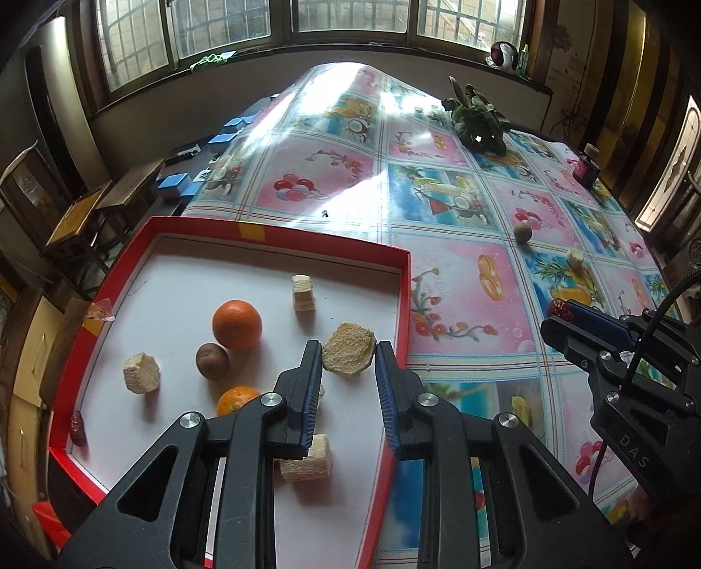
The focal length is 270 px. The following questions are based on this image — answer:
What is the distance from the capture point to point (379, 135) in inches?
14.38

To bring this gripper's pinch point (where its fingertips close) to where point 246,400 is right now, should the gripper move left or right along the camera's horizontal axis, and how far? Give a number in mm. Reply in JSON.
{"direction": "left", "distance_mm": 57}

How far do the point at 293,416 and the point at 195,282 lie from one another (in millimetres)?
186

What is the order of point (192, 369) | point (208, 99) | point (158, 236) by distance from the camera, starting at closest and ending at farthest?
point (192, 369) → point (158, 236) → point (208, 99)

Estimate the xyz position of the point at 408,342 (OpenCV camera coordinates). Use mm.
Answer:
(46, 42, 197)

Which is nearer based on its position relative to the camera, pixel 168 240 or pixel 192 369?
pixel 192 369

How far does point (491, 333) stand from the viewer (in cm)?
20.0

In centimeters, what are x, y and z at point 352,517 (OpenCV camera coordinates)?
(0.3, 14.2, 12.1)

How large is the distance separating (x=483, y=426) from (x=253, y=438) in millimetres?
67

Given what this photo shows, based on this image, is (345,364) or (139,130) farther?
(139,130)

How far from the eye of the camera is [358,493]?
0.131 metres

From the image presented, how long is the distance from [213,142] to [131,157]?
1530 mm

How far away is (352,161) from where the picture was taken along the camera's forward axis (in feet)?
1.075

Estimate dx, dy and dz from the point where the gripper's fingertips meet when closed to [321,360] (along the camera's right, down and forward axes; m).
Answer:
(-0.011, -0.003, -0.019)

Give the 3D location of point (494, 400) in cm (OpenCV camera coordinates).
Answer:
(11.0, 8.5, 16.7)

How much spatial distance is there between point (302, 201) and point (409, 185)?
13.3 cm

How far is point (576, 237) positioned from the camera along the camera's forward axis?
276 millimetres

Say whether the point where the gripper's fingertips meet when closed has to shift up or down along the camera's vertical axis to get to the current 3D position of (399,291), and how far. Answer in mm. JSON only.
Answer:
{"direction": "up", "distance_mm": 30}

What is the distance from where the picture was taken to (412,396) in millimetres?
82

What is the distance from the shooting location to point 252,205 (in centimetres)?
27.2

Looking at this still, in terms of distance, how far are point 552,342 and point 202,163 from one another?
0.459m

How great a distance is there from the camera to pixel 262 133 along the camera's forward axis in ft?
1.037

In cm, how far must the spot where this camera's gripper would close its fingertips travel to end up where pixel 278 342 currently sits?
7.5

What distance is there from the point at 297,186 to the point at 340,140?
10.6cm

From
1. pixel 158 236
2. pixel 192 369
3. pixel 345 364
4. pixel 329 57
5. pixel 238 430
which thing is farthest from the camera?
pixel 329 57

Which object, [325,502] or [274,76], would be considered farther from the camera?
[274,76]

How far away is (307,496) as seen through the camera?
0.419 feet
